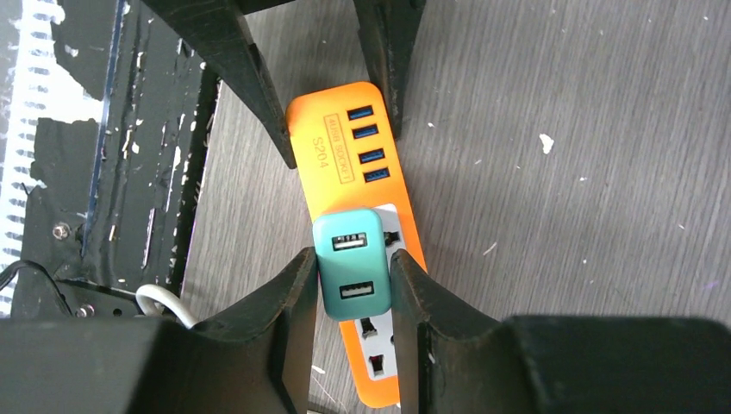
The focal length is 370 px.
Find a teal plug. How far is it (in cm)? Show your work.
Location: (348, 230)
Endpoints: (345, 211), (360, 318)
Size in the image = √((360 - 345)² + (318 - 211)²) = 108 px
Actual size ≈ 3.8 cm
Distance = focal length × actual size / size in the image = 370 × 3.8 / 108 = 13.0 cm
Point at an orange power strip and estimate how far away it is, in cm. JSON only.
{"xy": [334, 116], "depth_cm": 17.7}
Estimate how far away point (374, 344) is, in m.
0.167
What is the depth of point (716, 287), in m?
0.194
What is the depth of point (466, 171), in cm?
20.7
